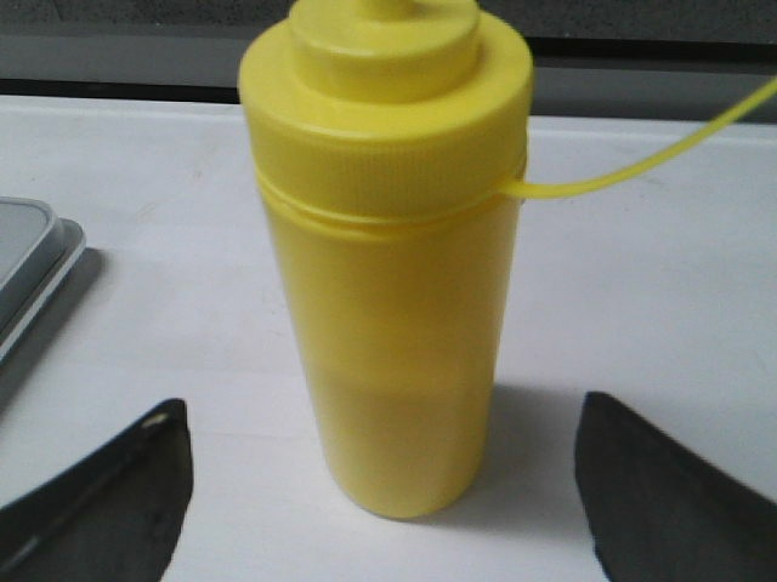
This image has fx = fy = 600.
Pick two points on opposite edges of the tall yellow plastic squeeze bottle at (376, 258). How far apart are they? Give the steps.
True span ≈ 5.6 cm
Endpoints: (277, 258), (510, 258)
Span in pixels = 510 - 277 = 233 px
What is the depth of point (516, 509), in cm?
22.1
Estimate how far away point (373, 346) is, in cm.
14.9
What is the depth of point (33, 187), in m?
0.378
